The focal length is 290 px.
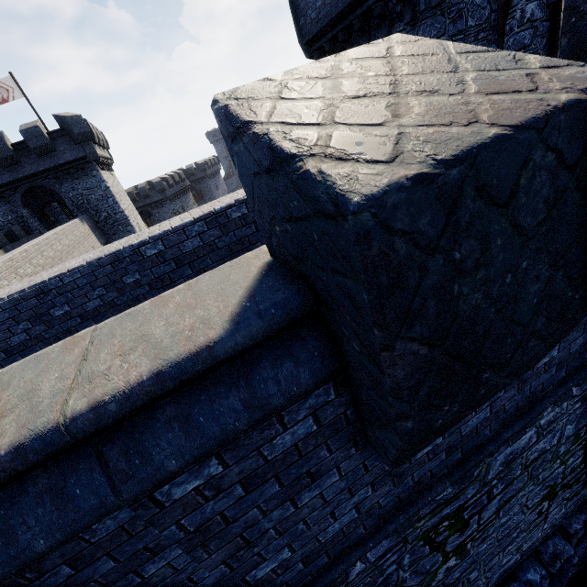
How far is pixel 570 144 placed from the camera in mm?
1099

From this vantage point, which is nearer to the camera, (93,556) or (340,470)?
(93,556)

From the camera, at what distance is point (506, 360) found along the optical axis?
4.79 ft

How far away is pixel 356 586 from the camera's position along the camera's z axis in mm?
4055

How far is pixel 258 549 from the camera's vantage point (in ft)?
6.71

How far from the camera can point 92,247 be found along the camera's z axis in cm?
2128

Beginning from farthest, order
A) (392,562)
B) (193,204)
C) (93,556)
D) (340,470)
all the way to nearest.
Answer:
(193,204)
(392,562)
(340,470)
(93,556)

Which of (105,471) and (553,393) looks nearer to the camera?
(105,471)

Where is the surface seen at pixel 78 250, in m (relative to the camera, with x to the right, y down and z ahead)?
(-13.51, -2.68, 18.44)

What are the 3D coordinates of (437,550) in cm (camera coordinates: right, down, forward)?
(238, 424, 484)

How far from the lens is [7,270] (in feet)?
35.8

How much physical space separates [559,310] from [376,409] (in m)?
1.07

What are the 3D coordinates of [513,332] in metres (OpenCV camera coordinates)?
(1.04, 0.18, 1.39)

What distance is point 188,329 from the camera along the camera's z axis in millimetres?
1559

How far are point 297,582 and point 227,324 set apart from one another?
2.44 m

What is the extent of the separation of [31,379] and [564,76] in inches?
115

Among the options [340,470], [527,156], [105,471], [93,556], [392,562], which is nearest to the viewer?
[527,156]

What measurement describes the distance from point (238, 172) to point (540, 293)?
1.69 m

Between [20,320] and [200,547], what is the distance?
452 cm

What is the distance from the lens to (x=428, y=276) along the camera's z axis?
3.39 feet

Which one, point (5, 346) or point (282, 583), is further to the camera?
point (5, 346)

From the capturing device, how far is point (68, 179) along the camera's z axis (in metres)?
23.8

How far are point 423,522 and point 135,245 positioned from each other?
5982 mm
